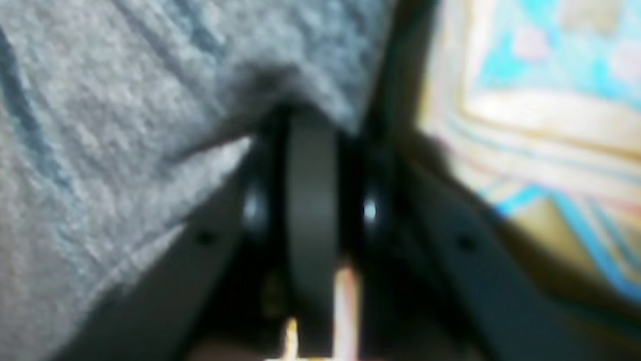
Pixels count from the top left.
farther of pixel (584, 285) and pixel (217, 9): pixel (217, 9)
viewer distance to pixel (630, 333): 0.092 m
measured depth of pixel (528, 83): 0.093 m
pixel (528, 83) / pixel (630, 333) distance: 0.043 m
